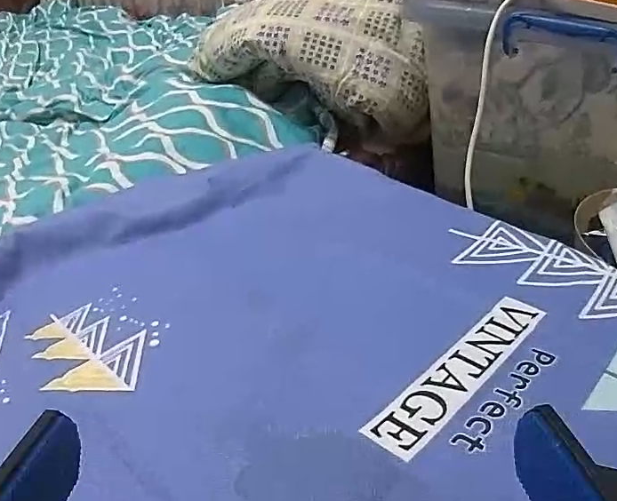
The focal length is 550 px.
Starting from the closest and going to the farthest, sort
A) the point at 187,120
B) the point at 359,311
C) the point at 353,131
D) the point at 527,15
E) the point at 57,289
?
1. the point at 359,311
2. the point at 57,289
3. the point at 527,15
4. the point at 187,120
5. the point at 353,131

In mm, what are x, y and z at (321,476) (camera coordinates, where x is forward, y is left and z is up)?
(275, -7, -121)

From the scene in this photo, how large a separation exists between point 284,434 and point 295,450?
1.5 centimetres

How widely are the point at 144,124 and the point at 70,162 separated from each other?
0.456 ft

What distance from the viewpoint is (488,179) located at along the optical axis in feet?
2.33

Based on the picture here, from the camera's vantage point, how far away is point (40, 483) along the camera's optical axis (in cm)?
8.8

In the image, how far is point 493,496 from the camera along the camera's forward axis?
0.823 ft

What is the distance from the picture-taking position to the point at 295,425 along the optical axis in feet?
1.01

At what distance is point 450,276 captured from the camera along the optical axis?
1.400 ft

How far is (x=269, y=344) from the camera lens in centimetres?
37.9

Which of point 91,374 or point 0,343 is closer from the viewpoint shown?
point 91,374

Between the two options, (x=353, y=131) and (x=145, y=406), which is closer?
(x=145, y=406)

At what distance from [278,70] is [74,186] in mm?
381

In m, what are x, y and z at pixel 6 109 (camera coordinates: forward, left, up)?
(1.159, 0.736, 0.351)

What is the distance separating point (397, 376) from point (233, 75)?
707mm

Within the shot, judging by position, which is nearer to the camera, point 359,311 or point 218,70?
point 359,311

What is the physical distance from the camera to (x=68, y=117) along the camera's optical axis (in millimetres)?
1066

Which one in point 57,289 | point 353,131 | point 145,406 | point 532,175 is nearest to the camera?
point 145,406

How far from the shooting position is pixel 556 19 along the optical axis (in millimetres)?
514

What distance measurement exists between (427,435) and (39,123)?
110.7 centimetres

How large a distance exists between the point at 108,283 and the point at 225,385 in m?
0.19

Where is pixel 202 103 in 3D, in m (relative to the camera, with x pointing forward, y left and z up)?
(0.835, 0.168, 0.234)

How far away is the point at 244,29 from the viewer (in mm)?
770
